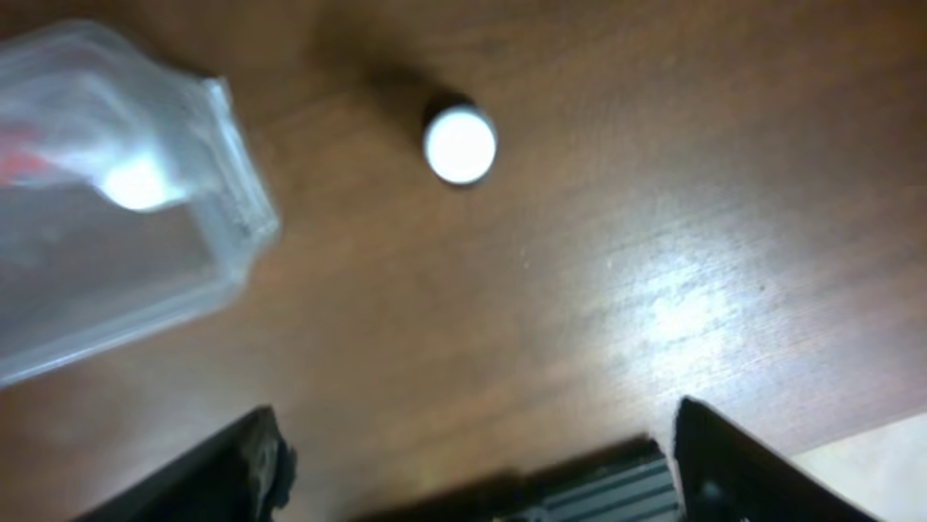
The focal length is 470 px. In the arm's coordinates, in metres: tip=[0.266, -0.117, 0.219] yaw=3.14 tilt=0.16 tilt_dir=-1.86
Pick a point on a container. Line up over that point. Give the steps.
Container: at (139, 224)
Where the gripper would land: (445, 219)
Offset right in the image ≈ -0.203 m
Offset up in the image ≈ -0.002 m
Image right, in the arm's axes = (cos(yaw), sin(yaw)) = (cos(3.14), sin(3.14)) = (-1.000, 0.002)
Image up, in the arm's axes = (-sin(yaw), cos(yaw)) = (-0.002, -1.000)
Move = offset right * image right + offset up * image up = -0.203 * (-1.000, 0.002) + (-0.002) * (-0.002, -1.000) = (0.203, 0.002) m
New position = tip + move = (0.266, -0.117) + (0.203, 0.002) = (0.469, -0.115) m
Length of the move = sqrt(0.203^2 + 0.002^2) = 0.203 m
Lined up to begin with (within 0.02 m)? 0.203 >= 0.02, so no
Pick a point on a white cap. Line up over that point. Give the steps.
White cap: at (458, 132)
Where the gripper would land: (445, 219)
Offset right in the image ≈ 0.004 m
Offset up in the image ≈ 0.057 m
Image right, in the arm's axes = (cos(yaw), sin(yaw)) = (cos(3.14), sin(3.14)) = (-1.000, 0.002)
Image up, in the arm's axes = (-sin(yaw), cos(yaw)) = (-0.002, -1.000)
Move = offset right * image right + offset up * image up = 0.004 * (-1.000, 0.002) + 0.057 * (-0.002, -1.000) = (-0.004, -0.057) m
New position = tip + move = (0.266, -0.117) + (-0.004, -0.057) = (0.262, -0.174) m
Length of the move = sqrt((-0.004)^2 + (-0.057)^2) = 0.057 m
Lined up to begin with (within 0.02 m)? 0.057 >= 0.02, so no
